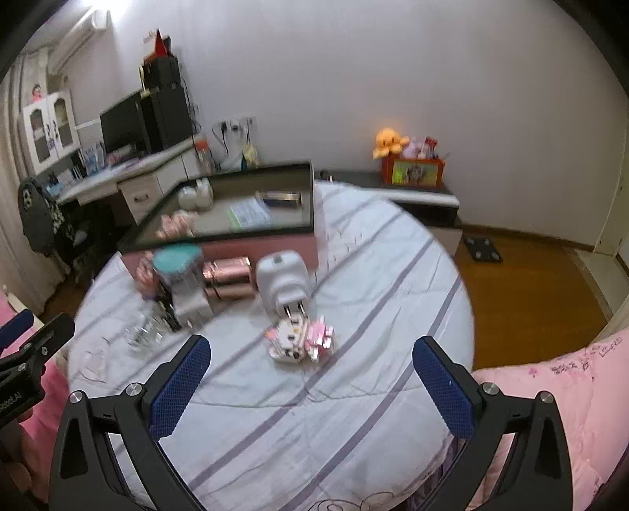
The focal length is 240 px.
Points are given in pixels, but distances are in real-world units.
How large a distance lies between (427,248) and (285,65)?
4.249 ft

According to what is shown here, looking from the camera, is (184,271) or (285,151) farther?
(285,151)

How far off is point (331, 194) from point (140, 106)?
1258 mm

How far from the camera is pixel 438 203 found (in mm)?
1034

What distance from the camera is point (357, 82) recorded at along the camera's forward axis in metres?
0.996

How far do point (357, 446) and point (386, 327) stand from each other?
11.1cm

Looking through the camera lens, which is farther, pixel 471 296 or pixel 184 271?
pixel 471 296

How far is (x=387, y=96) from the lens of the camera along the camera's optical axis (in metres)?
1.023

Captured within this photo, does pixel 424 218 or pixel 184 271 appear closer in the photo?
pixel 184 271

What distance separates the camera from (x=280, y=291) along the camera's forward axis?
21.1cm

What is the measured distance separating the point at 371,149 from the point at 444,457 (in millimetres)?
1429

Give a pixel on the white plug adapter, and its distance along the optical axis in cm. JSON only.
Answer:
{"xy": [281, 283], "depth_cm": 21.2}

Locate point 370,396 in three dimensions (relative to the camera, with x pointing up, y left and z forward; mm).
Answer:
(-98, -47, 166)

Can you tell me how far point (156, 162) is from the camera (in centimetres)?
91.2

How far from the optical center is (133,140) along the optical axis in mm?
1124

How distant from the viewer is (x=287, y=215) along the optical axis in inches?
14.68

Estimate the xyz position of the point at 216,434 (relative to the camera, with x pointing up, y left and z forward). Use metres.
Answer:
(-0.129, 0.073, 0.147)

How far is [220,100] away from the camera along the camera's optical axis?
1117 mm
